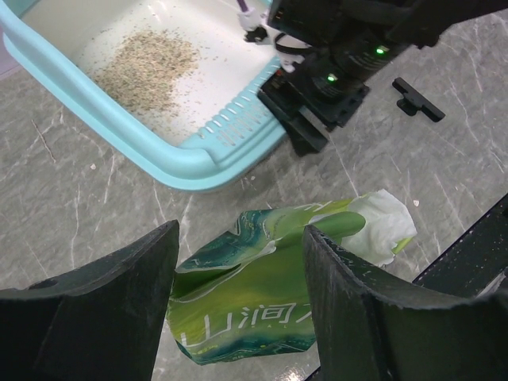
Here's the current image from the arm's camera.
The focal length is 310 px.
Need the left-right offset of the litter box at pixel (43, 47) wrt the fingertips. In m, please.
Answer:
Left 0.228 m.
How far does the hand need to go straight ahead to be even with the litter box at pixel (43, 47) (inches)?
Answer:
10.0 in.
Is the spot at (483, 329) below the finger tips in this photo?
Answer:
Yes.
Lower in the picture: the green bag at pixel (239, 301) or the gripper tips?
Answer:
The green bag at pixel (239, 301).
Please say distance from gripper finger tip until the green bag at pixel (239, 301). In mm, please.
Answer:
98 mm.
